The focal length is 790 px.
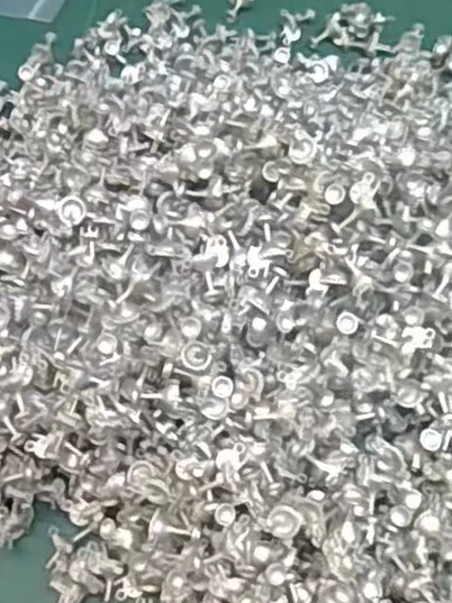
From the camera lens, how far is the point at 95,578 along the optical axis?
9.46 inches

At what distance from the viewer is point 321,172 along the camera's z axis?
24.5 centimetres

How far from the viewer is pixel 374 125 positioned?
0.265 m

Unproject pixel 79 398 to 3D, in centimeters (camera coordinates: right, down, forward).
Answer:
(-4.5, 2.9, 23.7)

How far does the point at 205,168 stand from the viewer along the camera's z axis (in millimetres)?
244

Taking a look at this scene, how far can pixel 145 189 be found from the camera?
0.835 ft

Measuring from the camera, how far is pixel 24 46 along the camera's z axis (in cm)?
35.6

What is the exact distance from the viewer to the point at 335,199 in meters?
0.247

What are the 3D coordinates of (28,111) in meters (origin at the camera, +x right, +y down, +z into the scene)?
(-0.083, -0.080, 0.326)

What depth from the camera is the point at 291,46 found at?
35.4 centimetres

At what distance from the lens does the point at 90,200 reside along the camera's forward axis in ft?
0.827

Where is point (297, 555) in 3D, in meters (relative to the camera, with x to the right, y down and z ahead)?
(0.021, 0.075, 0.235)

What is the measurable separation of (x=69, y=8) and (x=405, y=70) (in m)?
0.158

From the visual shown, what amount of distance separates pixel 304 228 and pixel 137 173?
57mm
